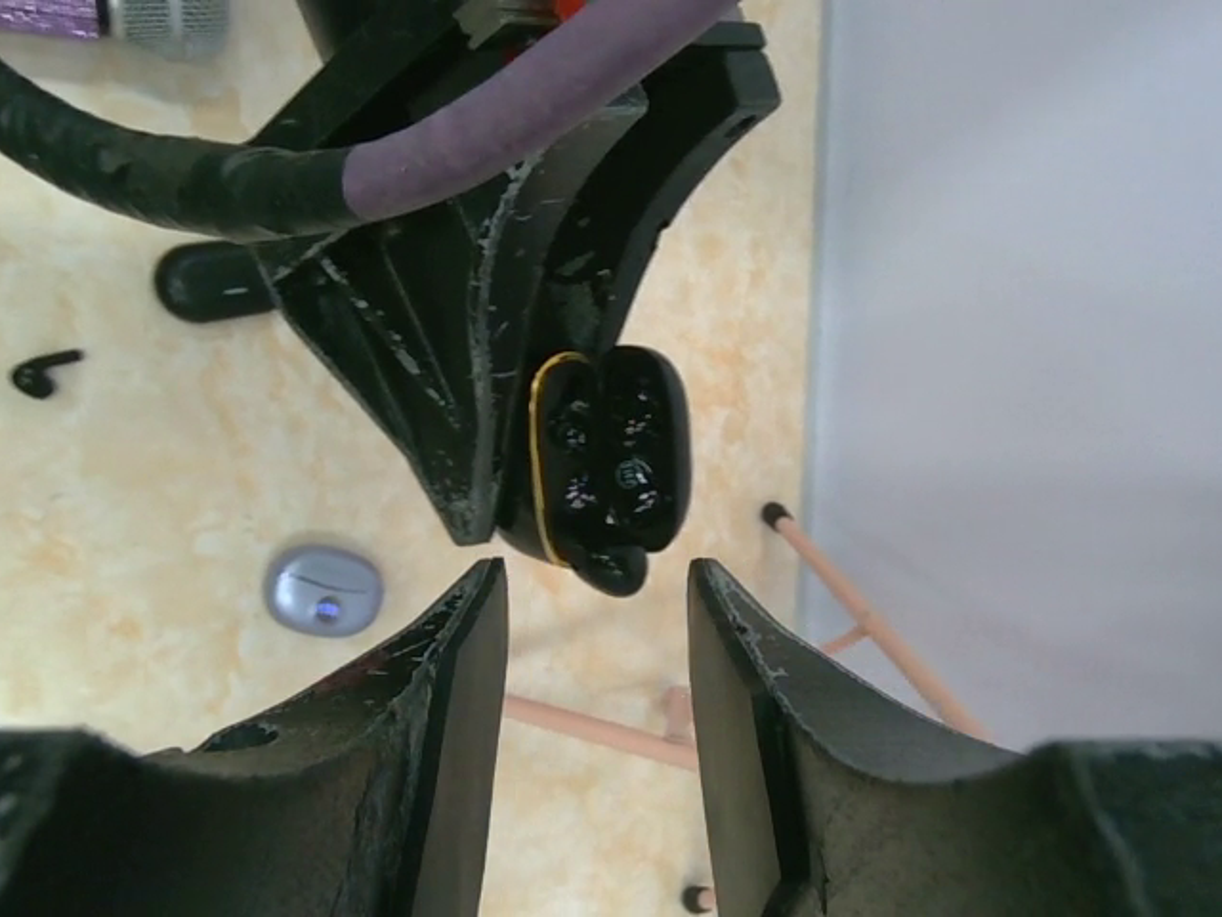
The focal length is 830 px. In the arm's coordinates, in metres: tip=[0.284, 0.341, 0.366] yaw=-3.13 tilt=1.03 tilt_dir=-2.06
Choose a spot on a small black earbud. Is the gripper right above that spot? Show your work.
Small black earbud: pixel (33, 373)
Where the gripper would land: (176, 493)
Error right in the picture ≈ -0.060 m
Error up in the picture ≈ 0.057 m
Picture right, in the arm's axes = (cos(yaw), sin(yaw)) = (cos(-3.13), sin(-3.13)) = (-1.000, -0.012)
Picture up, in the arm's axes = (-sin(yaw), cos(yaw)) = (0.012, -1.000)
Move = error right · picture right + error up · picture up = -0.060 · (-1.000, -0.012) + 0.057 · (0.012, -1.000) = (0.061, -0.056) m
Target = tip + move = (0.284, 0.341) + (0.061, -0.056) = (0.345, 0.285) m
Length of the move = √(0.061² + (-0.056)²) = 0.083 m
Lined up (within 0.02 m)? 0.083 ≥ 0.02, so no
